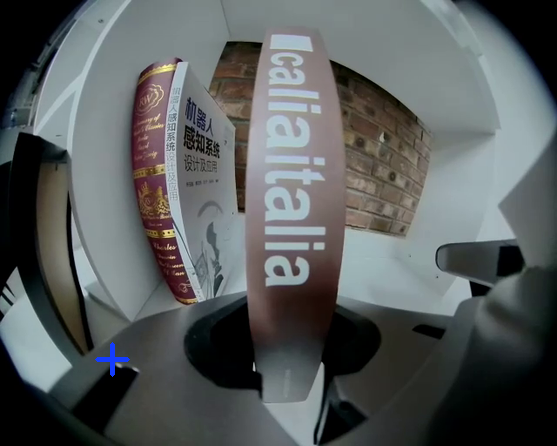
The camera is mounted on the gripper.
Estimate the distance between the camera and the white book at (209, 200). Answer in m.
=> 0.150
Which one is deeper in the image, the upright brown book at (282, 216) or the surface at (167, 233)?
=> surface at (167, 233)
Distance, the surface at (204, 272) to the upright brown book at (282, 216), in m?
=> 0.132
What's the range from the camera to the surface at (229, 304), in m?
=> 0.072
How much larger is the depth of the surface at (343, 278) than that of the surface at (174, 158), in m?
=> 0.174
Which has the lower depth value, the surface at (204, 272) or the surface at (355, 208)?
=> surface at (204, 272)
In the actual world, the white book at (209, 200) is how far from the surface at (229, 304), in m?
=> 0.125
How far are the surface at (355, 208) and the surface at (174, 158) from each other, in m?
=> 0.461
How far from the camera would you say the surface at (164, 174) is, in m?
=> 0.086
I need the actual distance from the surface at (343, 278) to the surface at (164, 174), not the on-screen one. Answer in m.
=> 0.325
